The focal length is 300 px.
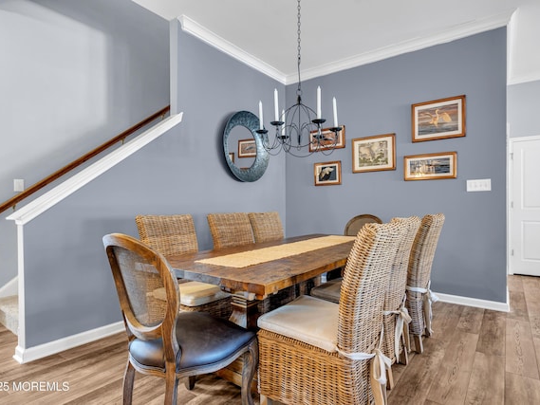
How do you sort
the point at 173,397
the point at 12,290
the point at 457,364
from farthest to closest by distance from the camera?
the point at 12,290
the point at 457,364
the point at 173,397

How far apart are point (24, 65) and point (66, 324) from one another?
2.44m

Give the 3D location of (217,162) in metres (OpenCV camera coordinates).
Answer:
(-0.57, -0.44, 3.35)

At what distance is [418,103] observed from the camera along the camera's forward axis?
328cm

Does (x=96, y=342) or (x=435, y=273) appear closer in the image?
(x=96, y=342)

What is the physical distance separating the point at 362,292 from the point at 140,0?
9.88 feet

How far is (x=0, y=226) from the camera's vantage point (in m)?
2.83

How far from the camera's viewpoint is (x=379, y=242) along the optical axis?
1.10m

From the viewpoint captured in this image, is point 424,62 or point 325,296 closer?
point 325,296

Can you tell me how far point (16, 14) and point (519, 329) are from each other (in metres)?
5.20

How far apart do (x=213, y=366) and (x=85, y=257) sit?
5.41 ft

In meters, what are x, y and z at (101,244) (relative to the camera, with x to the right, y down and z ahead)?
(-1.32, 0.33, 2.43)

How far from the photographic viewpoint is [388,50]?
11.3 feet

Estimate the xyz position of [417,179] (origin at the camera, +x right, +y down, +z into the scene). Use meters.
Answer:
(1.62, -0.25, 3.30)

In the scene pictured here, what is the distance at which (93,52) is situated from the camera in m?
3.34

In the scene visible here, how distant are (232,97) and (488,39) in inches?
105

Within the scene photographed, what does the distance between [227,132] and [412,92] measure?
210cm

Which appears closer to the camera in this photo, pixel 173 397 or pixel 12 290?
pixel 173 397

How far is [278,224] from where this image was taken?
120 inches

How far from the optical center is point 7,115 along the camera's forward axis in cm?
285

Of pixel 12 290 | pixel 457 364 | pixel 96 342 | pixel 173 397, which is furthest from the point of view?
pixel 12 290

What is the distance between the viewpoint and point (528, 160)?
13.5ft

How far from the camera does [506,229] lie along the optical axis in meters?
2.83
